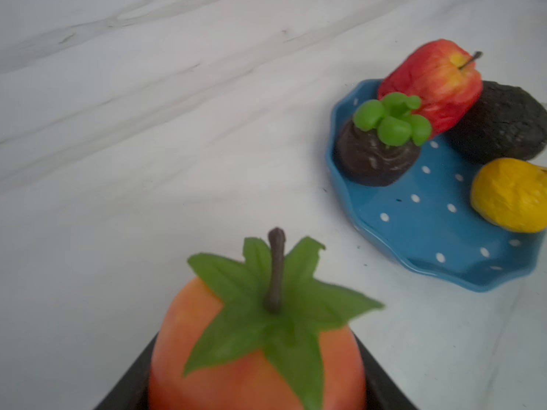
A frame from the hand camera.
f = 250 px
The surface at x=203, y=69 appears at a camera distance of 9.8 in.
The distance from the surface at x=532, y=281 to the surface at x=44, y=187 is 15.8 in.
In the real scene, the surface at x=203, y=69 and the surface at x=537, y=59 are separated by 18.4 in, point to point.
Going straight from the surface at x=414, y=54 to the surface at x=192, y=294 covers 9.3 in.
Of the surface at x=537, y=59 and the surface at x=44, y=187, the lower depth value goes to the surface at x=44, y=187.
The distance from the camera to the surface at x=414, y=54 is 8.1 in.
